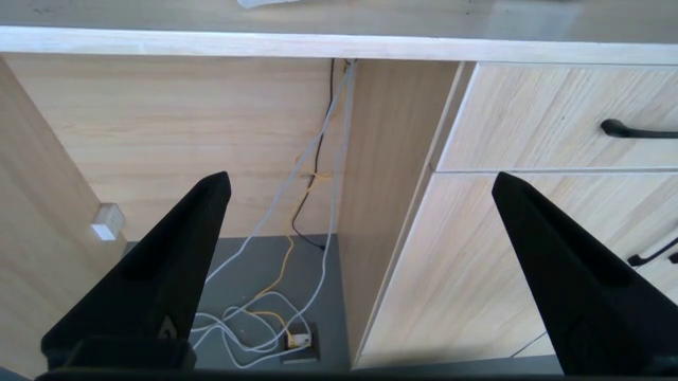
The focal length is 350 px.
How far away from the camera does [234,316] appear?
1.073 metres

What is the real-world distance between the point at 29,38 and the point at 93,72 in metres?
0.622

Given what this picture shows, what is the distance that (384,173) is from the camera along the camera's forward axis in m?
0.577

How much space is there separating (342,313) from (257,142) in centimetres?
57.6

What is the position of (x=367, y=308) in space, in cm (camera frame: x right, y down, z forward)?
(5.5, 21.8, 73.5)

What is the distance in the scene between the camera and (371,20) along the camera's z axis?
0.271 metres

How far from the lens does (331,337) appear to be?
1055 mm

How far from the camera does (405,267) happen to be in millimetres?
515

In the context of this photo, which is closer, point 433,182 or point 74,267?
point 433,182

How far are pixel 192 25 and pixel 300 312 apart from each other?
3.129 ft

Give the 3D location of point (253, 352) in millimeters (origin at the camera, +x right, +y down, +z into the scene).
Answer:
(-250, 429, 1017)

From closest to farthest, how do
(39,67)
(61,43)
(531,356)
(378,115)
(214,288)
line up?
(61,43), (378,115), (39,67), (531,356), (214,288)

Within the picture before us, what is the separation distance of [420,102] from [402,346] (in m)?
0.582

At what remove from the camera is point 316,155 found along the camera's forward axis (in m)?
0.973

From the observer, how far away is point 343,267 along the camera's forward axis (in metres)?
1.096

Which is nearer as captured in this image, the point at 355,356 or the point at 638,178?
the point at 638,178

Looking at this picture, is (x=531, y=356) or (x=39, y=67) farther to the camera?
(x=531, y=356)

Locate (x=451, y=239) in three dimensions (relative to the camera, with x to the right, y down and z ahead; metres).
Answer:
(0.144, 0.046, 0.456)

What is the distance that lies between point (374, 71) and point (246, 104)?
0.370 m

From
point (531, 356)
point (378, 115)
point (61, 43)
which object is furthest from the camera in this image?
point (531, 356)

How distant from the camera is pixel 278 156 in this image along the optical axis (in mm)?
972

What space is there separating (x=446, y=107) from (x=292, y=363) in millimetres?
901

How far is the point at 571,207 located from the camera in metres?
0.386
